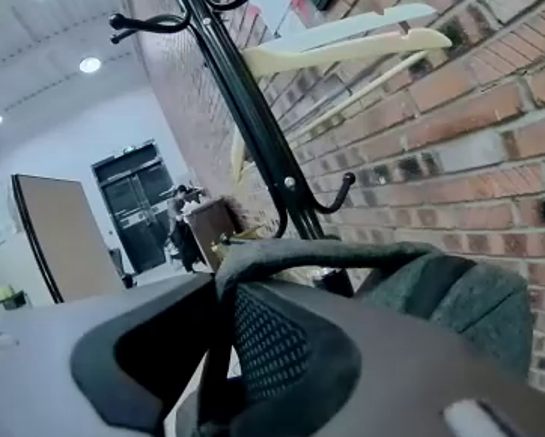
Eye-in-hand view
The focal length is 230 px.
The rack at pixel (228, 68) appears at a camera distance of 0.25 meters.
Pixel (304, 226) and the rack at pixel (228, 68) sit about 0.23 meters from each other.
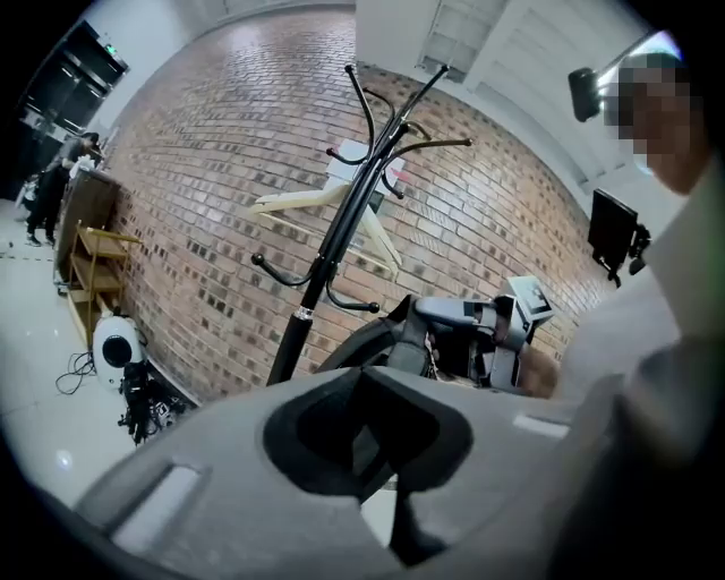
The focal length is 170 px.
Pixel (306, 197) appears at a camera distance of 0.36 meters.
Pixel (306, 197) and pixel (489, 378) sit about 0.47 meters from each other.
